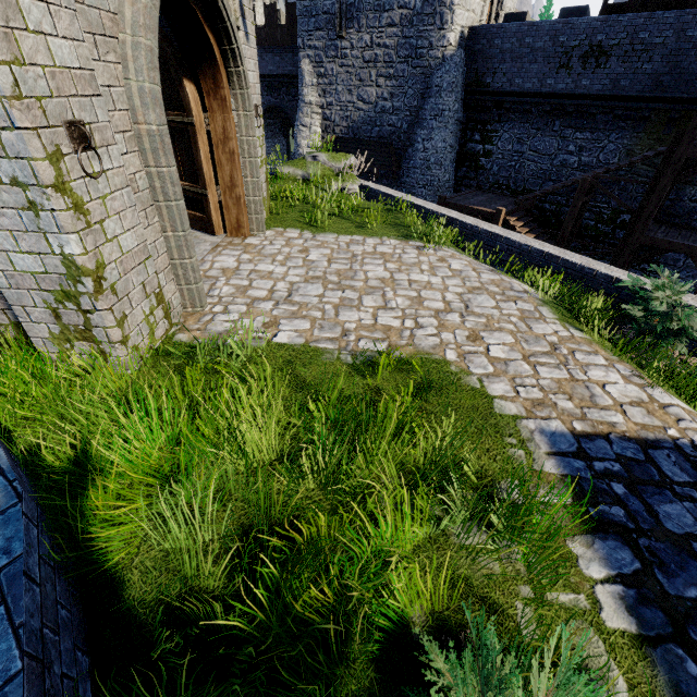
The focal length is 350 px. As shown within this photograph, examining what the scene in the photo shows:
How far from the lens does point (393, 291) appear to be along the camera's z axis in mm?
5742

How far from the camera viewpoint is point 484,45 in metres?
17.3

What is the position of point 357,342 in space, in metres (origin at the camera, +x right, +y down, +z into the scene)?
(0.12, -0.08, 4.55)

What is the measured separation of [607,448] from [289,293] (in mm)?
4451

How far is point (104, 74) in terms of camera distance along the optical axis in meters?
3.20

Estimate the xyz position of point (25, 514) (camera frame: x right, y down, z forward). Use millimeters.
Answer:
(-1851, 952, 1998)

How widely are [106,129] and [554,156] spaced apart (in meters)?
20.7

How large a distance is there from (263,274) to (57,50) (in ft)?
11.8

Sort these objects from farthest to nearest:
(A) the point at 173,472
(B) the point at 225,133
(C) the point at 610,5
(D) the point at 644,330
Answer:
(C) the point at 610,5, (B) the point at 225,133, (D) the point at 644,330, (A) the point at 173,472

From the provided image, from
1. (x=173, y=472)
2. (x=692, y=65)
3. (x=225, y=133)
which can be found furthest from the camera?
(x=692, y=65)

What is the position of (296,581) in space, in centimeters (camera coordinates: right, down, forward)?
(-32, 142, 213)

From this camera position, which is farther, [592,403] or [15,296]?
[592,403]

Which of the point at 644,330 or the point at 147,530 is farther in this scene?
the point at 644,330

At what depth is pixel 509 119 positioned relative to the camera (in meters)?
18.3

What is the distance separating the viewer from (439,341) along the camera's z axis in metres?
4.62

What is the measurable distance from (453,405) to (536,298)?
321 centimetres

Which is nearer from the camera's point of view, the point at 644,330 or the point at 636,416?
the point at 636,416

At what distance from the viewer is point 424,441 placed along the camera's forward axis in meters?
3.22

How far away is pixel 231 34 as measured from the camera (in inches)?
214

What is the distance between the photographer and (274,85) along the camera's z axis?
86.0 ft

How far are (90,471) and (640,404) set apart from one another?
17.3 ft

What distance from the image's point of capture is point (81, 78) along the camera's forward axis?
114 inches

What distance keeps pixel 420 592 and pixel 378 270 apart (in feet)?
16.9
